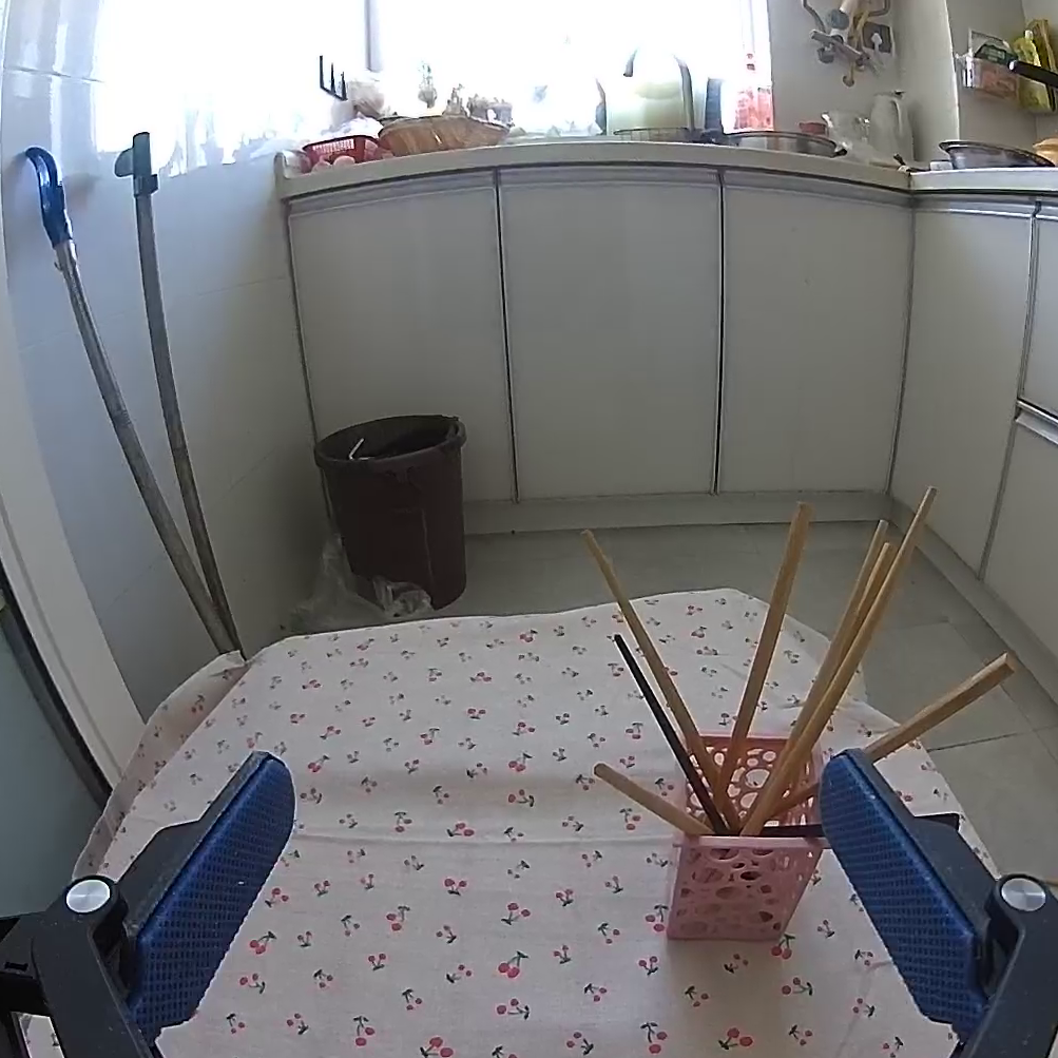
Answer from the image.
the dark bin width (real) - 8.6 inches
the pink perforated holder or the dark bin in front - the pink perforated holder
